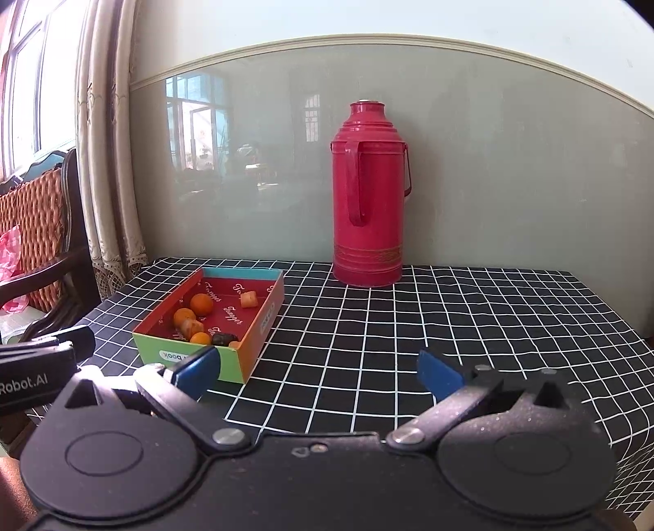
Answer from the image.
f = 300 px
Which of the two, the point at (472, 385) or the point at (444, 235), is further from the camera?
point at (444, 235)

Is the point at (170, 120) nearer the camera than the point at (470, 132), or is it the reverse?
point at (470, 132)

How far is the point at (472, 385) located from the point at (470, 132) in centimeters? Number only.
67.2

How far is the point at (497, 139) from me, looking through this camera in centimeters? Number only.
55.5

